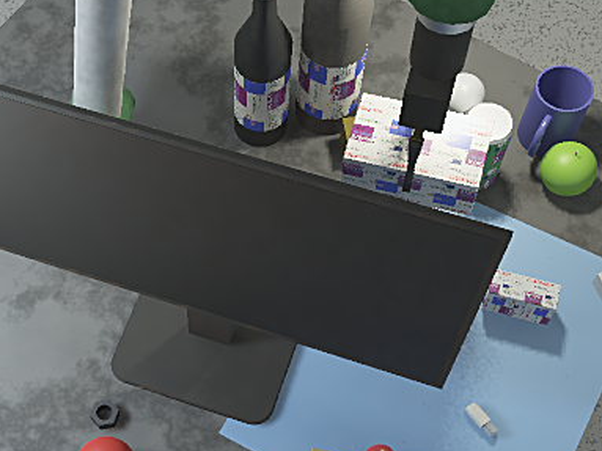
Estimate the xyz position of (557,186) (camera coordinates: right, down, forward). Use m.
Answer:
(0.341, -0.051, 1.546)

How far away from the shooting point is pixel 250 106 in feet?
4.988

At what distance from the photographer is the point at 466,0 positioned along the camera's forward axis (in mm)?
1088

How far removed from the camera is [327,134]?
161.4 centimetres

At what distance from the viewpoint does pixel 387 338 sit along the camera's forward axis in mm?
1246

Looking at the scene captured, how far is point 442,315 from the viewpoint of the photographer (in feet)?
3.804

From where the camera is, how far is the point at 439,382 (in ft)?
4.276

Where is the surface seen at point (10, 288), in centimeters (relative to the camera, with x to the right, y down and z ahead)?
(-39.3, 8.4, 147.1)

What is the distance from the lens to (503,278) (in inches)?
57.46

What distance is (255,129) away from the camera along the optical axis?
156.5 centimetres

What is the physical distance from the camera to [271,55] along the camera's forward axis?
143.4 centimetres
